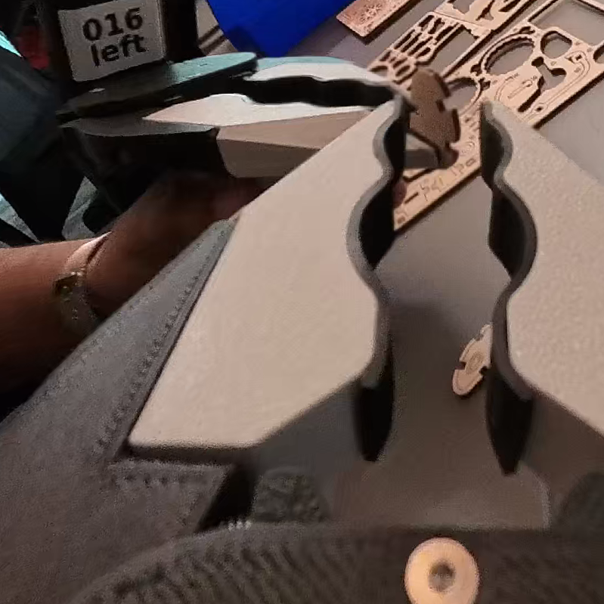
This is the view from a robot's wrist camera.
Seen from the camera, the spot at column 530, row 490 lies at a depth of 18.9cm.
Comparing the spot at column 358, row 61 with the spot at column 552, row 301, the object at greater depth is the spot at column 358, row 61.
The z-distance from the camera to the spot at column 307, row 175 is 10.5cm.
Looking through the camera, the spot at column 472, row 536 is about 5.7cm away.
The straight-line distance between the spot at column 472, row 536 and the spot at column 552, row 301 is 3.4cm.
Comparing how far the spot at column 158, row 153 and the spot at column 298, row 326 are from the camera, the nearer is the spot at column 298, row 326.
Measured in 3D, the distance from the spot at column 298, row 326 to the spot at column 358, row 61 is 42.4cm.
